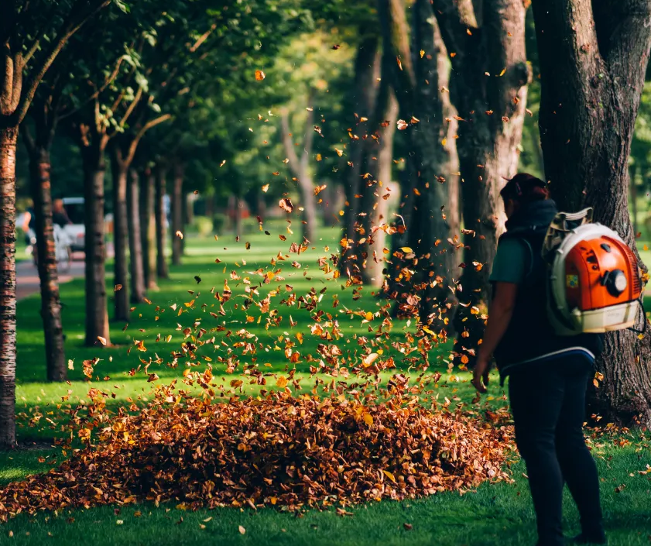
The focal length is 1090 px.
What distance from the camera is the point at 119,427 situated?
7.45 meters

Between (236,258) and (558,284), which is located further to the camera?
(236,258)

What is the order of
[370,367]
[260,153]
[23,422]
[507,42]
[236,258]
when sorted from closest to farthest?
[370,367]
[23,422]
[507,42]
[236,258]
[260,153]

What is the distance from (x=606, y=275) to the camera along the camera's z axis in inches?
199

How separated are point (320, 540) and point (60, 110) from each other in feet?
26.8

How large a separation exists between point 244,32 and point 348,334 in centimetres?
472

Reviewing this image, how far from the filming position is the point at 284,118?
57.9 metres

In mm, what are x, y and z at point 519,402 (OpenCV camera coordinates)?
(929, 620, 5220)

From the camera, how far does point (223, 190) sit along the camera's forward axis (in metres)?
49.1

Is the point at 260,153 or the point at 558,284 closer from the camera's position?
the point at 558,284

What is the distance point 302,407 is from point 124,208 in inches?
476

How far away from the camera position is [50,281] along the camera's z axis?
11.1m

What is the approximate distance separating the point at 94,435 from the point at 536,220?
4828 mm

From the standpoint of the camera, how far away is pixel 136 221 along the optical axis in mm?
22089

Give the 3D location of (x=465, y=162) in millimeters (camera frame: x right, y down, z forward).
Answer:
(1603, -1267, 12451)

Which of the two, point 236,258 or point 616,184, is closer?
point 616,184

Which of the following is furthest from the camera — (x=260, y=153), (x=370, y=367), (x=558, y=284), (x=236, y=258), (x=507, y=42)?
(x=260, y=153)

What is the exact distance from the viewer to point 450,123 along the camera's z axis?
18143 millimetres

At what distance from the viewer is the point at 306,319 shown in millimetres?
19799

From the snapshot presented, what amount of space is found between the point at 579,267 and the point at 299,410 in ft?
8.85

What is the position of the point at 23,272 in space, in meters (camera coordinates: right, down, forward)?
(-9.80, -0.03, 35.41)

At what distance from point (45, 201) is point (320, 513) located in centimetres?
675

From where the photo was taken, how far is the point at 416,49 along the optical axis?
17.8 meters
